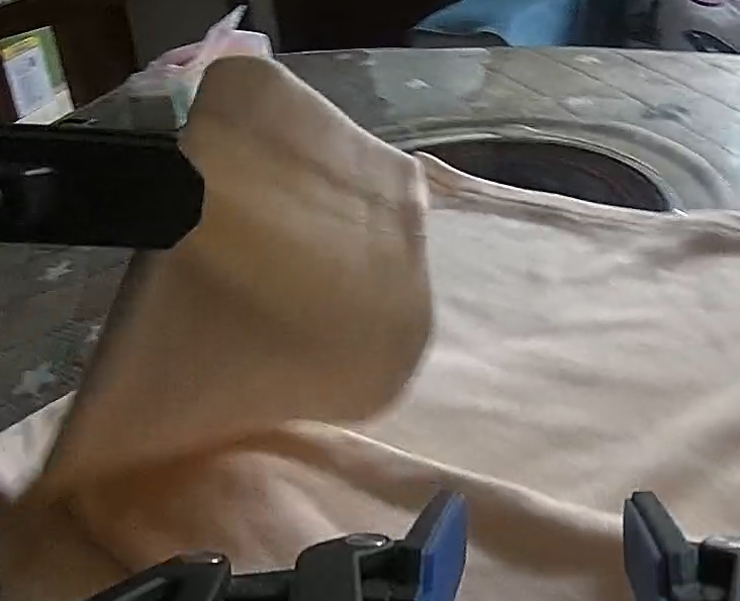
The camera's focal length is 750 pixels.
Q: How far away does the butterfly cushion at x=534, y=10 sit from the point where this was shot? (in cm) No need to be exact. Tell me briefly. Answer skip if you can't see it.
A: skip
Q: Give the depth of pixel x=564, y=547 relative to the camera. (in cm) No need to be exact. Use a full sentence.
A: The distance between the camera and pixel x=564, y=547 comes out to 19 centimetres.
